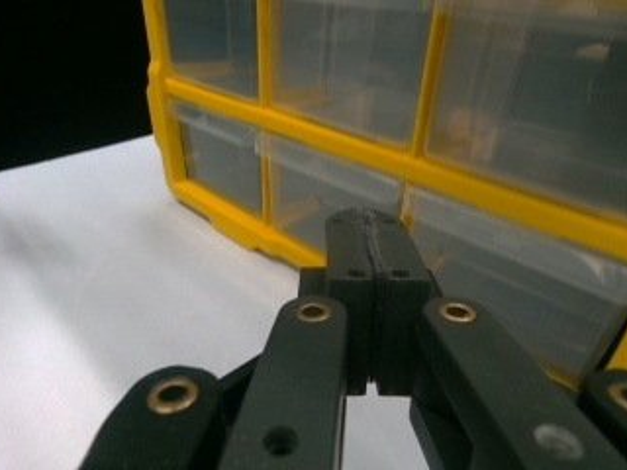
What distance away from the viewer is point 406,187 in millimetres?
234

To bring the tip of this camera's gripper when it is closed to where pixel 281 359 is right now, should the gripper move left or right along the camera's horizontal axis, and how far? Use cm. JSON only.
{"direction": "left", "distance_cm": 1.7}

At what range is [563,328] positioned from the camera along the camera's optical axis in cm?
20.5

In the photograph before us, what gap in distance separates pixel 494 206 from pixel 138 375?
0.717ft

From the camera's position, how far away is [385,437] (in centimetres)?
22.0

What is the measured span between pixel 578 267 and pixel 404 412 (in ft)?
0.387

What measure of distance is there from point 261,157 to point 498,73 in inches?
6.92

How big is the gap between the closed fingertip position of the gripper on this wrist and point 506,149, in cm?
12.3

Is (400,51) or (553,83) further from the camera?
(400,51)

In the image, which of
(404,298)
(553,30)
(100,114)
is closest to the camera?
(404,298)

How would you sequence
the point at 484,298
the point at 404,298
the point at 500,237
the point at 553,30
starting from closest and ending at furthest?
the point at 404,298 → the point at 553,30 → the point at 500,237 → the point at 484,298

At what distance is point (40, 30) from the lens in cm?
94.7

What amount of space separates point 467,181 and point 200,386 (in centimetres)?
18.2

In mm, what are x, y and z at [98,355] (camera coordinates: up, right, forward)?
(-74, -131, 262)

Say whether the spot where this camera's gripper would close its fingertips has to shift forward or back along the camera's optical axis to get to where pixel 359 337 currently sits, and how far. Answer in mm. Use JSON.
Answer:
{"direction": "back", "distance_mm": 26}

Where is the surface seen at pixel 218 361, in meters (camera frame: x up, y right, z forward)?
(-0.077, -0.058, 0.261)

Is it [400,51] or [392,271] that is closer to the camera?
[392,271]

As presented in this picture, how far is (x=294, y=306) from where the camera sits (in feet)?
0.254

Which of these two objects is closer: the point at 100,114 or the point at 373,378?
the point at 373,378

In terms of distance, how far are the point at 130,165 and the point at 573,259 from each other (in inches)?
18.28

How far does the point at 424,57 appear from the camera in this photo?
0.673 ft

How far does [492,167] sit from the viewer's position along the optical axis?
0.202m

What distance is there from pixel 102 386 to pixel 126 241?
0.504ft

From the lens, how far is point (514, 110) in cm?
18.6

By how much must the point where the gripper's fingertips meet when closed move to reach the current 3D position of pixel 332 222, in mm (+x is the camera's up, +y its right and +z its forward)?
(12, -7, 4)

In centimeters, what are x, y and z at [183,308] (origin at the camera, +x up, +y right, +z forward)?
(-5.1, -9.1, 30.0)

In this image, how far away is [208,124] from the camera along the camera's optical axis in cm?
33.6
